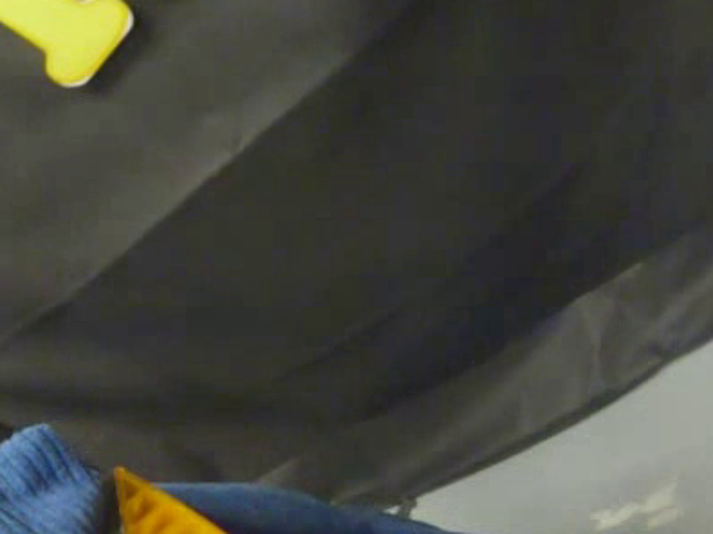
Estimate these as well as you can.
* **depth reading for the spot at pixel x=152, y=448:** 37.5 in
* **viewer distance to the spot at pixel x=462, y=370:** 38.0 in
* **distance from camera to the spot at pixel x=219, y=40:** 18.2 in
